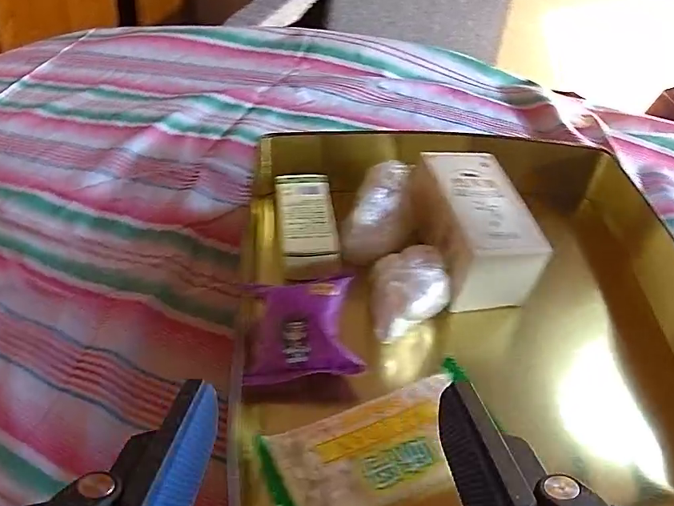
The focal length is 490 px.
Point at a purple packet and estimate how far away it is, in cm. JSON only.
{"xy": [295, 334], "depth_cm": 23.9}
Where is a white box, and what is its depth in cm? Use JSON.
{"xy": [491, 243], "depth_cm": 26.1}
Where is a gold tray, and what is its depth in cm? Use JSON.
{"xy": [619, 370], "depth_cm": 26.3}
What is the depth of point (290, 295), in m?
0.251
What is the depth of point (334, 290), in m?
0.256
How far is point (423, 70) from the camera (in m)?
0.512
